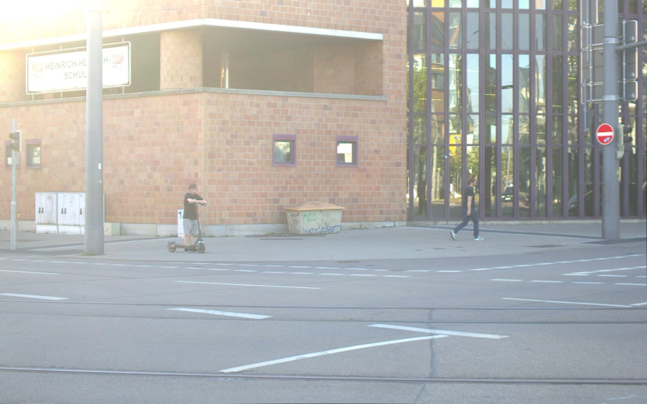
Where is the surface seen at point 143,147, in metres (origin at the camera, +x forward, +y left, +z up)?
(37.00, 5.71, 1.60)

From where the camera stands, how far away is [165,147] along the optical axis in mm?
36311

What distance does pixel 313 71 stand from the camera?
4058 centimetres

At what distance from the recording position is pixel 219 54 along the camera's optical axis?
43223 mm

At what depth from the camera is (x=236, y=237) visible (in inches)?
1330

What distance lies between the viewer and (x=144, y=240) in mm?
32812

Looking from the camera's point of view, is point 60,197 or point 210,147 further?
point 60,197

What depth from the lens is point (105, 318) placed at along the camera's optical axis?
13.0 metres

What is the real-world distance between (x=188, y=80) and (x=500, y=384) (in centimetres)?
2832

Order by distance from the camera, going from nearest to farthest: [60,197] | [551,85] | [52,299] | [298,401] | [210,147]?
1. [298,401]
2. [52,299]
3. [210,147]
4. [60,197]
5. [551,85]

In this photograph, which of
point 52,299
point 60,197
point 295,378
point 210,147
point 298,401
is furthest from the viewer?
point 60,197

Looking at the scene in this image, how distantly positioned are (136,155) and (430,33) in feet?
35.9

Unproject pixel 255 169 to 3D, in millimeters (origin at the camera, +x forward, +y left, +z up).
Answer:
(35690, 2036, 858)

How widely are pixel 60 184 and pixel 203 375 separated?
31.6 metres

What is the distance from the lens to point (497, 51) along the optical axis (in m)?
39.9

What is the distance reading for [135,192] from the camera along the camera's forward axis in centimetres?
3725

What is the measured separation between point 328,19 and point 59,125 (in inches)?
399

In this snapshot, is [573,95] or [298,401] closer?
[298,401]

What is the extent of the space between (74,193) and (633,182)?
1955cm

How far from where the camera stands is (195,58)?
36161 millimetres

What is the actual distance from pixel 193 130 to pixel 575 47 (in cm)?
1404

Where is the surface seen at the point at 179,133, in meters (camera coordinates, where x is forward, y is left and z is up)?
(35.87, 4.41, 1.98)
